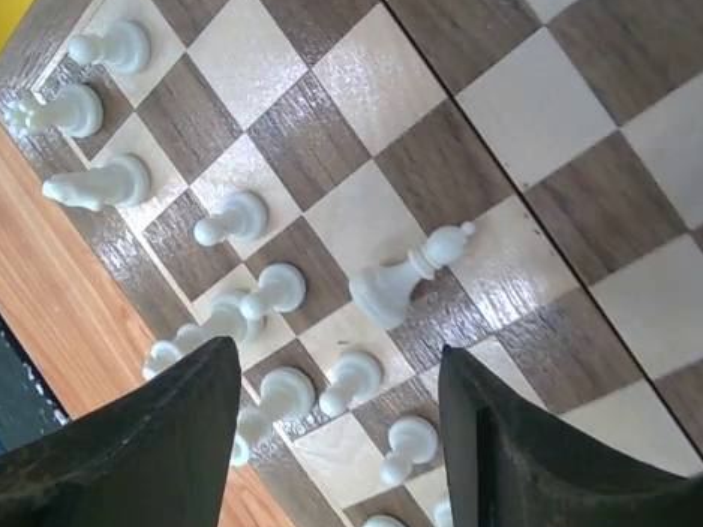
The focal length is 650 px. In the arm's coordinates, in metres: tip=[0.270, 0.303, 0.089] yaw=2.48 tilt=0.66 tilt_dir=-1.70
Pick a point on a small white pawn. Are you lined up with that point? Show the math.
Small white pawn: at (237, 220)
Spot straight below the gripper: (401, 288)
Error right in the picture ≈ -0.051 m
Error up in the picture ≈ 0.018 m
Picture right, in the arm's axes = (cos(yaw), sin(yaw)) = (cos(2.48), sin(2.48)) = (-0.789, 0.614)
Picture up, in the arm's axes = (-sin(yaw), cos(yaw)) = (-0.614, -0.789)
Move = error right × picture right + error up × picture up = -0.051 × (-0.789, 0.614) + 0.018 × (-0.614, -0.789) = (0.029, -0.046) m
New position = tip + move = (0.270, 0.303) + (0.029, -0.046) = (0.299, 0.257) m
Length of the move = √(0.029² + (-0.046)²) = 0.054 m
Lined up (within 0.02 m)? 0.054 ≥ 0.02, so no
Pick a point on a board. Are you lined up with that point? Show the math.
Board: at (541, 78)
Spot straight below the gripper: (401, 288)
Error right in the picture ≈ 0.037 m
Error up in the picture ≈ 0.059 m
Picture right, in the arm's axes = (cos(yaw), sin(yaw)) = (cos(2.48), sin(2.48)) = (-0.789, 0.614)
Picture up, in the arm's axes = (-sin(yaw), cos(yaw)) = (-0.614, -0.789)
Move = error right × picture right + error up × picture up = 0.037 × (-0.789, 0.614) + 0.059 × (-0.614, -0.789) = (-0.065, -0.024) m
New position = tip + move = (0.270, 0.303) + (-0.065, -0.024) = (0.205, 0.279) m
Length of the move = √((-0.065)² + (-0.024)²) = 0.069 m
Lined up (within 0.02 m)? 0.069 ≥ 0.02, so no
